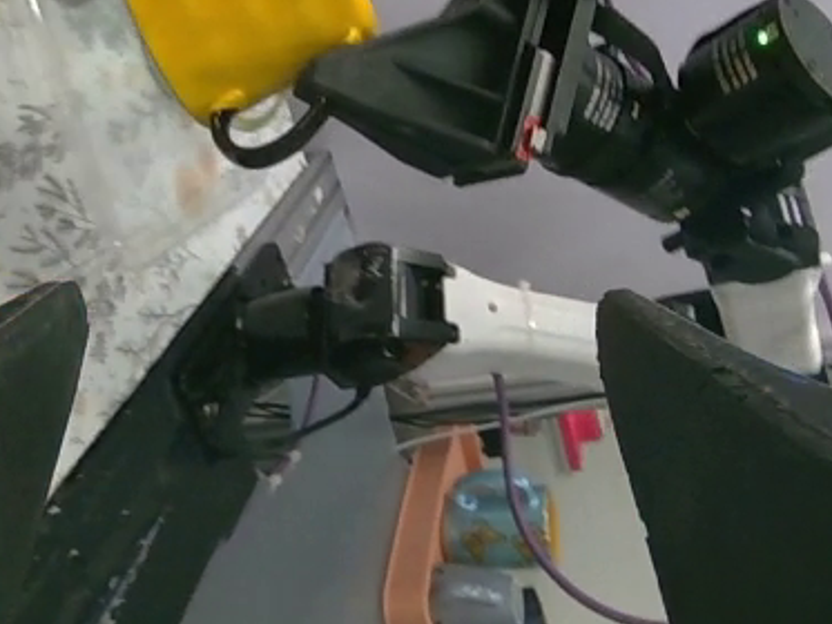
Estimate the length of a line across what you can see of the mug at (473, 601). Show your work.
True size: about 9.1 cm
Opposite edges: (431, 601), (523, 601)
Apparent size = 523 - 431 = 92 px
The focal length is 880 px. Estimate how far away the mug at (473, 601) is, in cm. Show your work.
Depth = focal length * true size / apparent size = 880 * 9.1 / 92 = 87.0 cm
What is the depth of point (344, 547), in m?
0.74
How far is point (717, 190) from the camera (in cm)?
41.0
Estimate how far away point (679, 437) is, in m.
0.11
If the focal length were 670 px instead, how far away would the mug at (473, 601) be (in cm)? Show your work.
Depth = focal length * true size / apparent size = 670 * 9.1 / 92 = 66.3 cm
